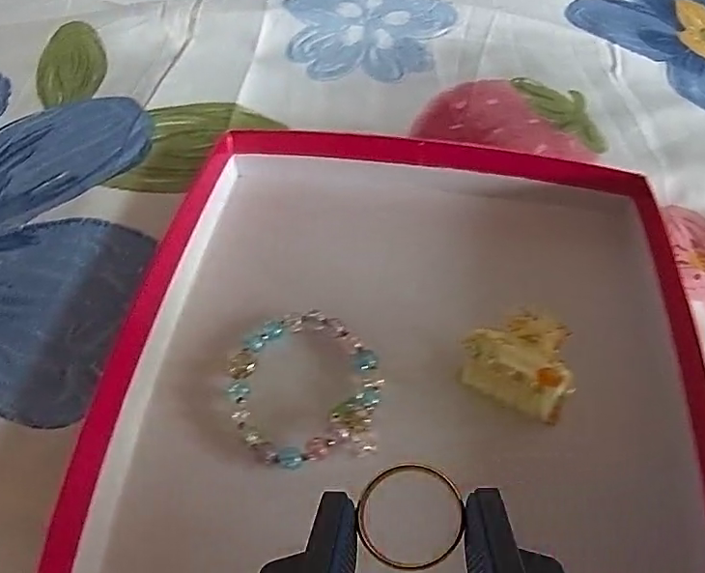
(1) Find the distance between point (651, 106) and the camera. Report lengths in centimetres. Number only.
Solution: 34.9
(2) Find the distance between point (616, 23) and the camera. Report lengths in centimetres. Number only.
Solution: 41.6
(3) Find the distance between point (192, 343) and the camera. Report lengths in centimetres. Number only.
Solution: 23.1
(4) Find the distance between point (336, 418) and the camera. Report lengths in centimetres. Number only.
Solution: 20.9
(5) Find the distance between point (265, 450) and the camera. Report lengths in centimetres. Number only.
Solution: 19.9
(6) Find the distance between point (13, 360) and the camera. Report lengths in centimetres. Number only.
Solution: 20.8
